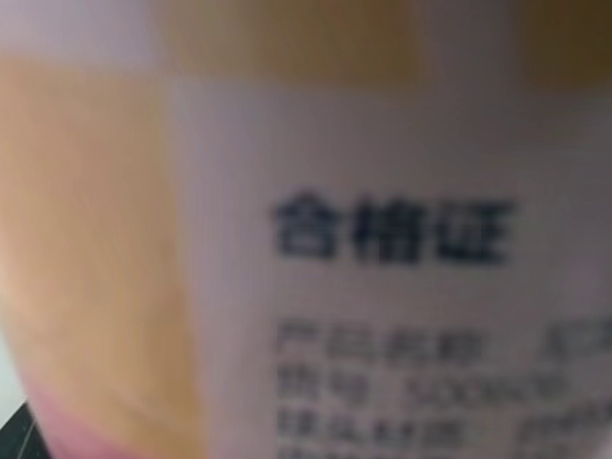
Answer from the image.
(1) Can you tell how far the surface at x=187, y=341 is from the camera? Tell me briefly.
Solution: Maybe 5.4 centimeters.
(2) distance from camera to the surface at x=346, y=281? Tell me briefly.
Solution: Around 5.0 centimeters.
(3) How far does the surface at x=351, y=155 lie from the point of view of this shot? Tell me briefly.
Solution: 4.8 centimeters, roughly.
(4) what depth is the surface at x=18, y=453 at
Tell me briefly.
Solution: That's 6.7 centimeters.
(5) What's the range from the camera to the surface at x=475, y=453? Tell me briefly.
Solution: Roughly 5.5 centimeters.
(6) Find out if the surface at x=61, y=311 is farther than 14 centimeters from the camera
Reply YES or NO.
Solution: NO
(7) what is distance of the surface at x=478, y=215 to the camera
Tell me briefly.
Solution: 4.9 centimeters, roughly.
